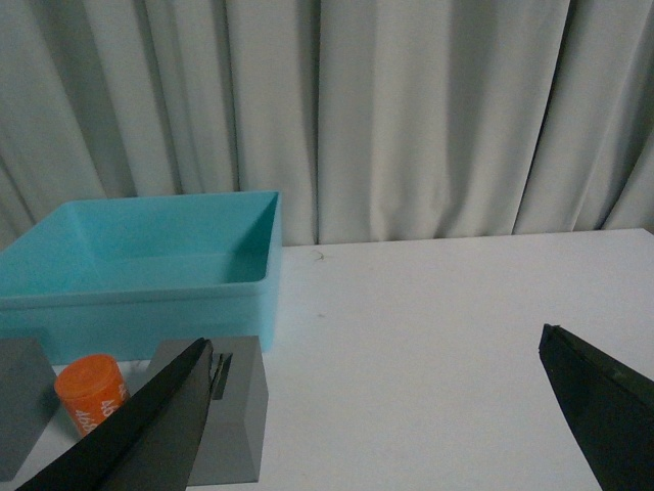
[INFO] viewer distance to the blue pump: No blue pump in this image.
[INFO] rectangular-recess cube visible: Yes.
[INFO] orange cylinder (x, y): (93, 393)
